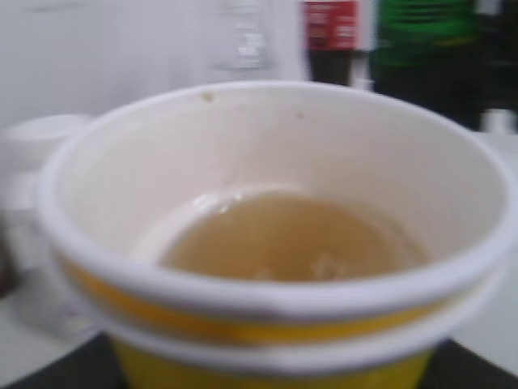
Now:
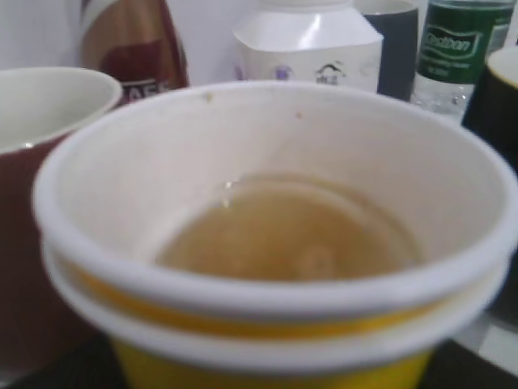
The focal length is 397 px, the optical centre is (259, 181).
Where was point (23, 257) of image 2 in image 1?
out of view
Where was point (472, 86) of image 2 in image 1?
hidden
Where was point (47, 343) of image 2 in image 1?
out of view
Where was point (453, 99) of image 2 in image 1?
hidden
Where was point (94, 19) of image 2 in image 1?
out of view
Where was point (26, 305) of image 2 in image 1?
out of view
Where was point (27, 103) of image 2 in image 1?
out of view
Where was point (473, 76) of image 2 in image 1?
hidden
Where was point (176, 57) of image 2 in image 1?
out of view
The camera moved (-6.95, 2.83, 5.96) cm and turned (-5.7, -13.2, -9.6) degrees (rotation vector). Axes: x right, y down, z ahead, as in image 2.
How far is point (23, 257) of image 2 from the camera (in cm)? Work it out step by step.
Match in image 1: out of view, so can't triangulate
Depth by eye: about 11.2 cm
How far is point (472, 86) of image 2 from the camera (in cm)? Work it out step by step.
Match in image 1: hidden, so can't triangulate
Depth by eye: about 31.2 cm
